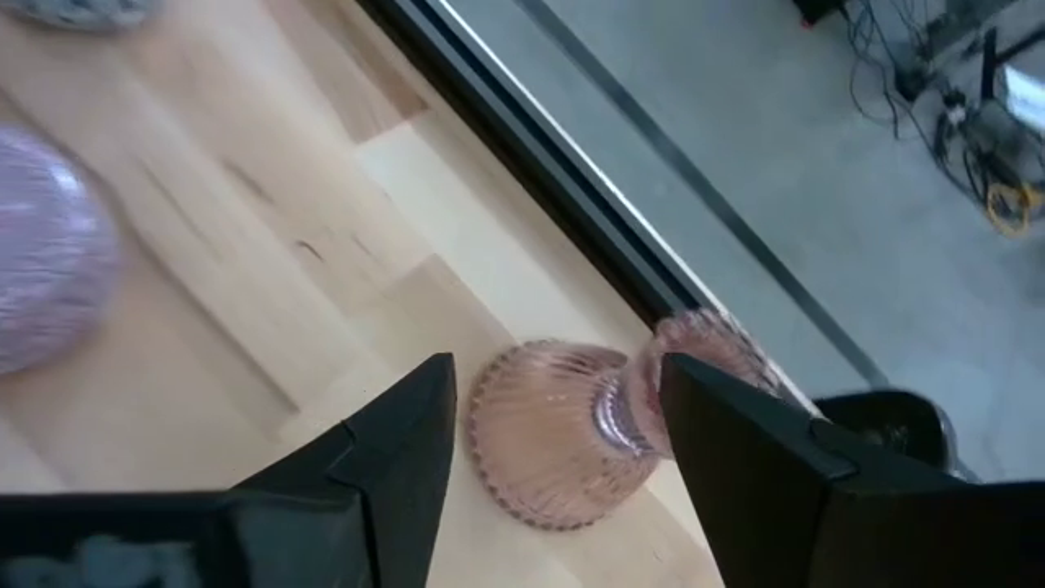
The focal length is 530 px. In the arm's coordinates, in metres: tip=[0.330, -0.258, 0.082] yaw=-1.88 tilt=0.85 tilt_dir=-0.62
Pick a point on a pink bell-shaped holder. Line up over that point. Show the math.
Pink bell-shaped holder: pixel (555, 440)
Spot straight below the gripper: (469, 443)
Gap right in the image ≈ 0.022 m
Gap up in the image ≈ -0.001 m
Image right, in the arm's axes = (cos(yaw), sin(yaw)) = (cos(-1.88), sin(-1.88)) = (-0.304, -0.953)
Image up, in the arm's axes = (-sin(yaw), cos(yaw)) = (0.953, -0.304)
Move = gap right × image right + gap up × image up = 0.022 × (-0.304, -0.953) + (-0.001) × (0.953, -0.304) = (-0.008, -0.021) m
Goal = tip + move = (0.330, -0.258) + (-0.008, -0.021) = (0.322, -0.279) m
Length of the move = √((-0.008)² + (-0.021)²) = 0.022 m
Lined up already (within 0.02 m)? 0.022 ≥ 0.02, so no
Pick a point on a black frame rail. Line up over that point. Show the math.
Black frame rail: pixel (539, 155)
Spot straight below the gripper: (469, 443)
Gap right in the image ≈ 0.020 m
Gap up in the image ≈ 0.114 m
Image right, in the arm's axes = (cos(yaw), sin(yaw)) = (cos(-1.88), sin(-1.88)) = (-0.304, -0.953)
Image up, in the arm's axes = (-sin(yaw), cos(yaw)) = (0.953, -0.304)
Move = gap right × image right + gap up × image up = 0.020 × (-0.304, -0.953) + 0.114 × (0.953, -0.304) = (0.103, -0.054) m
Goal = tip + move = (0.330, -0.258) + (0.103, -0.054) = (0.433, -0.312) m
Length of the move = √(0.103² + (-0.054)²) = 0.116 m
Lined up already (within 0.02 m)? 0.116 ≥ 0.02, so no
